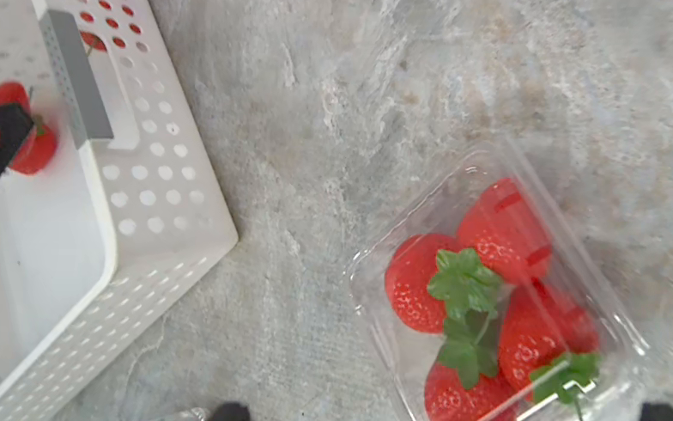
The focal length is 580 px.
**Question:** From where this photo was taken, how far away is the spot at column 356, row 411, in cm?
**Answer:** It's about 32.0 centimetres away.

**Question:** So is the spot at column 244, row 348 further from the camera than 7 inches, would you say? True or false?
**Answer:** True.

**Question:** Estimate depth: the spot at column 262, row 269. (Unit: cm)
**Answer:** Roughly 36.1 centimetres from the viewpoint.

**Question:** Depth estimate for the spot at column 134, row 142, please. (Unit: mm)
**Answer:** About 340 millimetres.

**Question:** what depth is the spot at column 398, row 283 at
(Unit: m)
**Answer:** The spot at column 398, row 283 sits about 0.249 metres away.

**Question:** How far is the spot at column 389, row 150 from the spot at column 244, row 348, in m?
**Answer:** It's about 0.148 metres.

